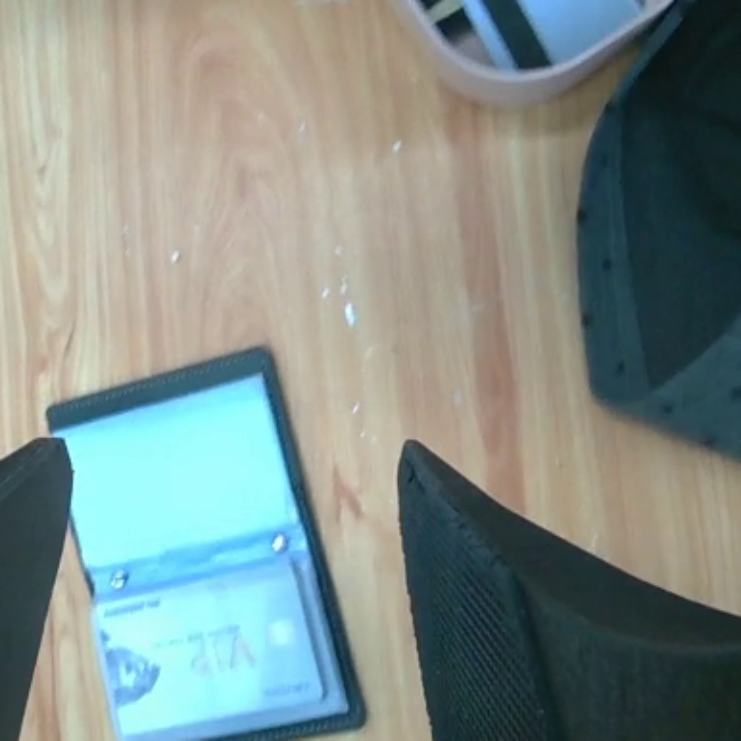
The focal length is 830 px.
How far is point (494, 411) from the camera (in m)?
0.324
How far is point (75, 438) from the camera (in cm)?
35.2
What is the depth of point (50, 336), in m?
0.366
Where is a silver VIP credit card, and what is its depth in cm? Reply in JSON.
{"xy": [206, 642], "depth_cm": 33.0}
